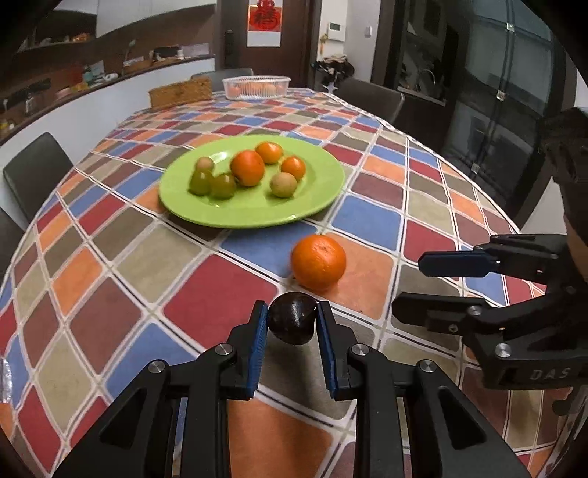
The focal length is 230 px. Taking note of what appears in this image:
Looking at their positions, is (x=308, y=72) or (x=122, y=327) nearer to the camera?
(x=122, y=327)

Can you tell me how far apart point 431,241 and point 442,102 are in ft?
9.455

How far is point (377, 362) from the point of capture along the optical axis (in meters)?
0.070

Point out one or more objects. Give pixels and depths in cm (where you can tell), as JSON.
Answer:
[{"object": "clear plastic basket", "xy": [256, 86]}, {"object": "woven box", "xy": [181, 93], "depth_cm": 63.4}, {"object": "loose orange", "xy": [319, 261], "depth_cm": 14.6}, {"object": "green plate", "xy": [312, 199], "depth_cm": 21.7}]

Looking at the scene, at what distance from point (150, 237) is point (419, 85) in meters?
3.148

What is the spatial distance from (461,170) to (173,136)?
148.8 cm

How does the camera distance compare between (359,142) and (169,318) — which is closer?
(169,318)

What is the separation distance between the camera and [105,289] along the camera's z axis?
0.148 meters

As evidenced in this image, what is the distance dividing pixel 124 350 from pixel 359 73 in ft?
7.533

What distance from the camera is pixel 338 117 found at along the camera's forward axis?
1.734 feet

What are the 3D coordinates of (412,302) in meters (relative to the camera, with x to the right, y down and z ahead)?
(0.065, 0.028, 0.106)

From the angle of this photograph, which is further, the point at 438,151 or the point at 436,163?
the point at 438,151

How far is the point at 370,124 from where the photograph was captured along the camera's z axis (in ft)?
1.695

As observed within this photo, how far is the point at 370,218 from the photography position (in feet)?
0.752

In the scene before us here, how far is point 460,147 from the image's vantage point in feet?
3.304

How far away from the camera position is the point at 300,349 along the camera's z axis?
0.135 metres

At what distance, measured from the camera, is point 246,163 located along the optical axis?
0.726 feet

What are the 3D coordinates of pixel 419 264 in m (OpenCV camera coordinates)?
(0.094, 0.011, 0.148)
